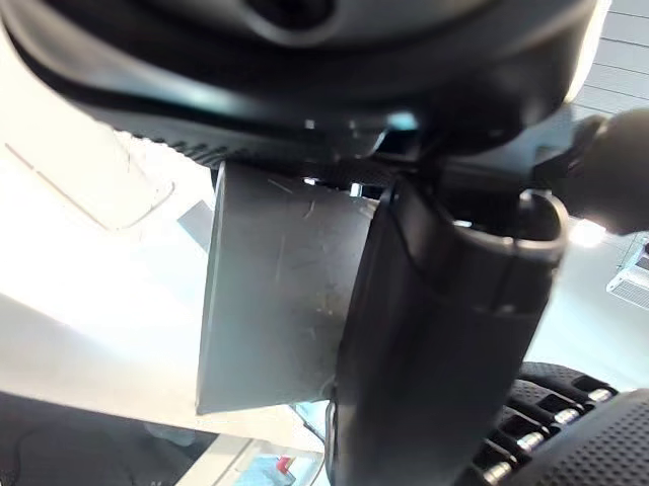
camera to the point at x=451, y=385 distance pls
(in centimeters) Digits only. 5.6
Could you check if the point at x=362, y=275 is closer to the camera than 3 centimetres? No
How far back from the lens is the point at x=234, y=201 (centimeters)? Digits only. 7.5
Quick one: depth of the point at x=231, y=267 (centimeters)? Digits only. 7.5
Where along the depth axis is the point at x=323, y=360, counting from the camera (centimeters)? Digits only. 8.6
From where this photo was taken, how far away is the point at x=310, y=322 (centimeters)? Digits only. 8.3
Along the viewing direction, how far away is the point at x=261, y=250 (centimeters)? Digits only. 7.7
